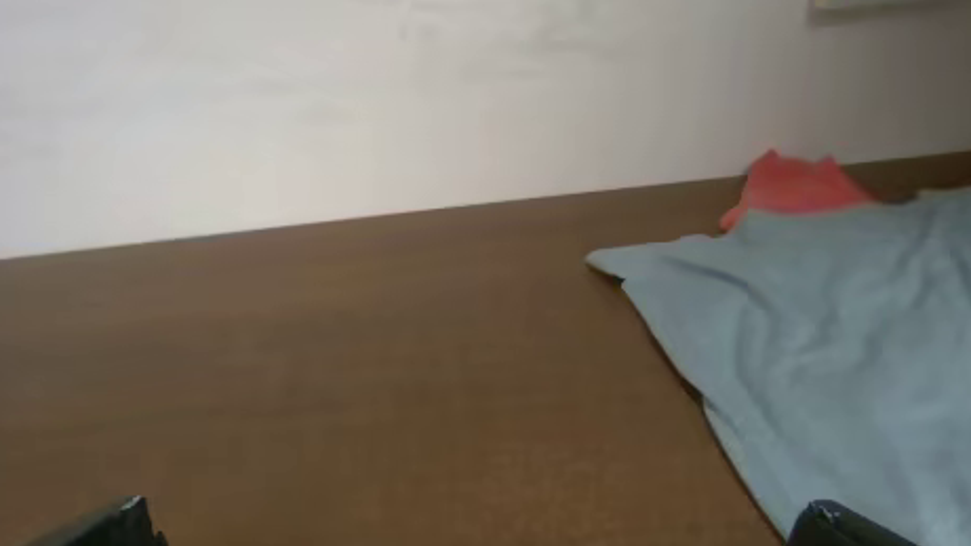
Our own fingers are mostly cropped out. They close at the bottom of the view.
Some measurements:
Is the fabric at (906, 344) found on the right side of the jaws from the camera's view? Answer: yes
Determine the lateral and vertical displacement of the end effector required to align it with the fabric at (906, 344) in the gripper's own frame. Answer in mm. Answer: It's 228 mm to the right and 107 mm down in the gripper's frame.
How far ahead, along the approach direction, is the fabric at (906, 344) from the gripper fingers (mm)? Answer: About 243 mm along the axis.
